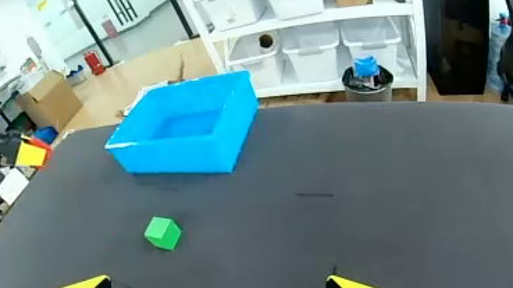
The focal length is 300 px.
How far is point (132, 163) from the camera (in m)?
0.486
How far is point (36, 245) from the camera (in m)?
0.486
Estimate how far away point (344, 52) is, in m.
1.361
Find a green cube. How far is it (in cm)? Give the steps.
Position in the image: (161, 231)
Endpoints: (148, 226), (180, 240)
Size in pixels = √((180 - 148)² + (240 - 226)²) = 35 px
True size ≈ 4.4 cm
Distance = focal length × true size / size in pixels = 300 × 4.4 / 35 = 37.7 cm
